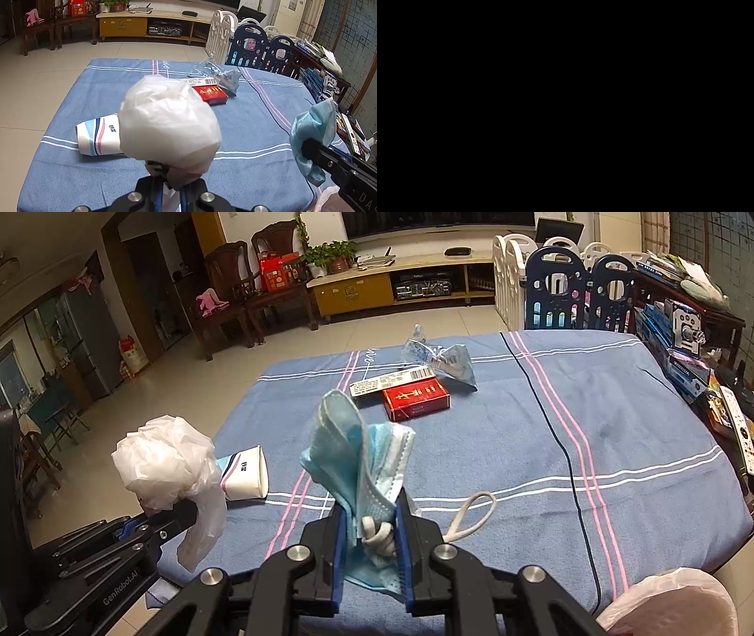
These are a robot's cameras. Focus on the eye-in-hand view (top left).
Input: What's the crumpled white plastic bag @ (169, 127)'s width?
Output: About 5.1 cm
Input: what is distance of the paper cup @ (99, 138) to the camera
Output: About 25.2 cm
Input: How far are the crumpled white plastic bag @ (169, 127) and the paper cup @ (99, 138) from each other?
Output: About 21.2 cm
